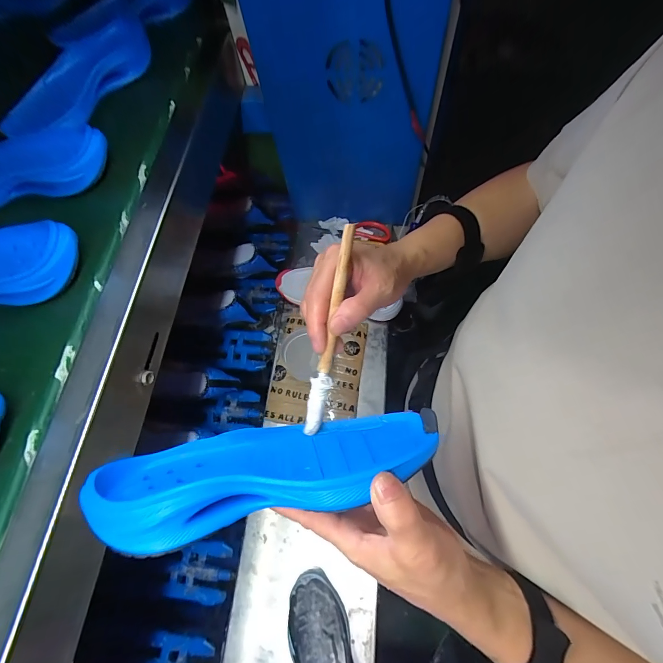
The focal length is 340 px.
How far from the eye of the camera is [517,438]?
239 mm

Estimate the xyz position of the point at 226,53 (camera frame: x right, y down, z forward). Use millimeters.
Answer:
(-181, -482, 587)

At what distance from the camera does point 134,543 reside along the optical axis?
214 millimetres

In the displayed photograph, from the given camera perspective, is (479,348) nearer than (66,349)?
Yes

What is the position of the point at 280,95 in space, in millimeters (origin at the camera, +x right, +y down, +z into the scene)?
(-84, -391, 561)

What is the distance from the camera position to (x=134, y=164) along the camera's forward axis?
1.425 ft

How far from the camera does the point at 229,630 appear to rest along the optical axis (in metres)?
0.56

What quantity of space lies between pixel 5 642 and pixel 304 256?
74.2cm

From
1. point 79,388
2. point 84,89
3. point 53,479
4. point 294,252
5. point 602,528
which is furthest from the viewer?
point 294,252

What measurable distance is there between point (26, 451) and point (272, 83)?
1.971ft

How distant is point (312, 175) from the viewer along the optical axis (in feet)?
2.69

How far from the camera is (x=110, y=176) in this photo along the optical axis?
0.42 metres

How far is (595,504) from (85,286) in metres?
0.47

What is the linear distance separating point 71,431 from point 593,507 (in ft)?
1.29

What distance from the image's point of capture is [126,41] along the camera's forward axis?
47.3 centimetres

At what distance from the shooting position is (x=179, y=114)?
684 mm

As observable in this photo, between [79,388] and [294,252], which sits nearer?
[79,388]

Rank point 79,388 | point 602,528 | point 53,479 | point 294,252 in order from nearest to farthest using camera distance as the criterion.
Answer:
point 602,528 < point 53,479 < point 79,388 < point 294,252

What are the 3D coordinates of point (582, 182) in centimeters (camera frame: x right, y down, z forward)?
(17.5, -10.4, 23.6)

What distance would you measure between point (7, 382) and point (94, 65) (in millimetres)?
442

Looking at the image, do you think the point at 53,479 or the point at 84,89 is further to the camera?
the point at 84,89

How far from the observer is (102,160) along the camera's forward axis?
15.37 inches

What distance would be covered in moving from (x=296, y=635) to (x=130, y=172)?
71.7 cm
